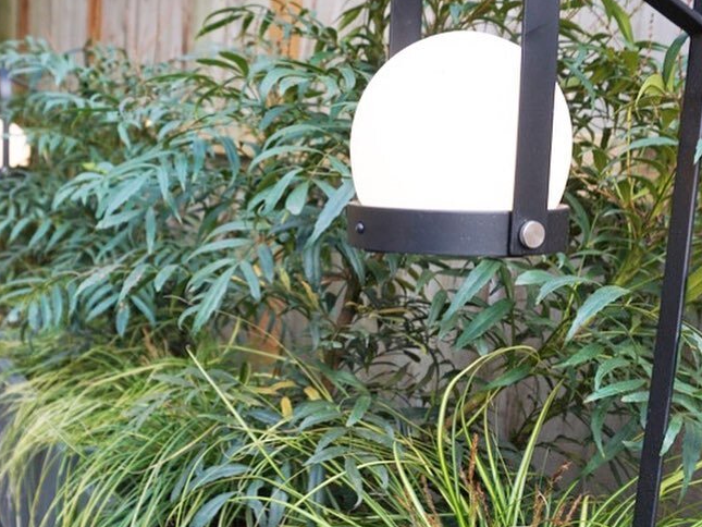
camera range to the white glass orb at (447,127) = 74.6 cm
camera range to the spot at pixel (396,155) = 76.0 cm
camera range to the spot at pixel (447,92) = 75.6 cm
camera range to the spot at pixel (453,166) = 74.2 cm
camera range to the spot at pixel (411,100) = 76.4 cm
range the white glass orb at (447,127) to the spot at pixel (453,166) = 2.5 cm
